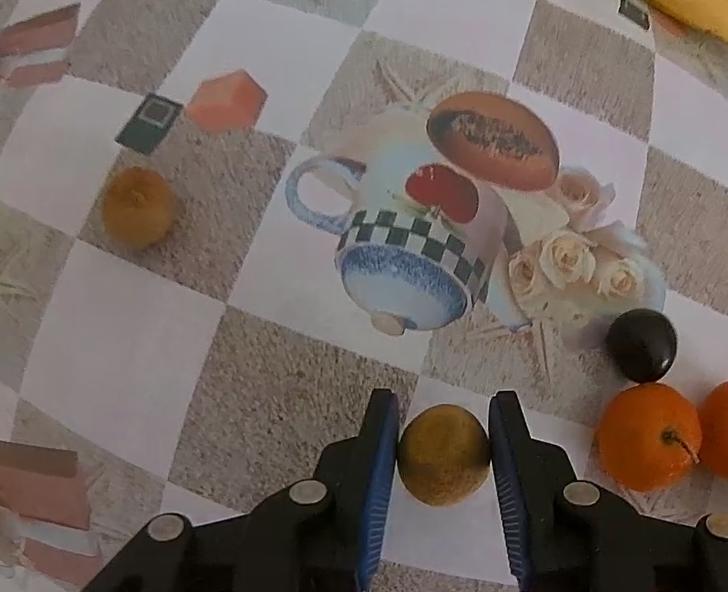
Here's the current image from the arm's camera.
The surface at [721, 510] and the surface at [324, 155] are 8.6 in apart.
The surface at [356, 192] and the surface at [206, 71] are 3.3 in apart.
The surface at [81, 409] and the surface at [68, 229] are 2.6 in apart.
Measured from the camera, the surface at [356, 192] is 6.4 in away.
The distance from the camera to the surface at [68, 229] comes out to 6.0 in.
